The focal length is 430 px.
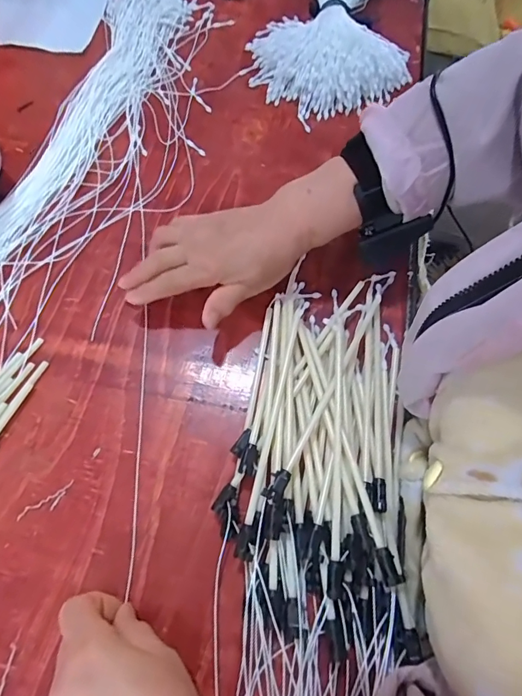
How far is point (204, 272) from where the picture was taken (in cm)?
37.2

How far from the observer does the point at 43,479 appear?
0.367 meters

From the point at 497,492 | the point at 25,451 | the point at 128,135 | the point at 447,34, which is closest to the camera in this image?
the point at 497,492

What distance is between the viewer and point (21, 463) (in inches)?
14.68

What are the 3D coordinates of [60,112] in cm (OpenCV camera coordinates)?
(-25.2, -29.6, 53.9)

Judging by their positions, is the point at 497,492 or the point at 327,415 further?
the point at 327,415

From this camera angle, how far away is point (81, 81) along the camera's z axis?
22.02 inches

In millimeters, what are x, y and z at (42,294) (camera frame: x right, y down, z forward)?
(-215, -53, 431)

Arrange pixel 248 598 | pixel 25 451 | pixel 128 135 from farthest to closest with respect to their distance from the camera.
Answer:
1. pixel 128 135
2. pixel 25 451
3. pixel 248 598

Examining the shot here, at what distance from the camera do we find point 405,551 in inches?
13.00

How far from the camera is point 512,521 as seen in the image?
215 mm

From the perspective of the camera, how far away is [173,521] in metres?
0.353

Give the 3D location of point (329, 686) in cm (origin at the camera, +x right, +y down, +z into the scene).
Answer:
(4.7, 23.3, 30.9)

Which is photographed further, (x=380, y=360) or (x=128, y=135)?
(x=128, y=135)

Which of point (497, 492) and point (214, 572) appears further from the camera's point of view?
point (214, 572)

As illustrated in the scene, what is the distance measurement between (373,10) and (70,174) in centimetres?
50.0

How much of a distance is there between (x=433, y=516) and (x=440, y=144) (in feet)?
0.862

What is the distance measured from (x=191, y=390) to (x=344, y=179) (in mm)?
224

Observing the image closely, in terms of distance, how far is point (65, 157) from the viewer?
50.4 cm

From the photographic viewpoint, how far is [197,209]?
0.474 metres

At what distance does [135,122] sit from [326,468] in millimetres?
462

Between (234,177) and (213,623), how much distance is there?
1.410ft

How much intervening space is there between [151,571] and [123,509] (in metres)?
0.052
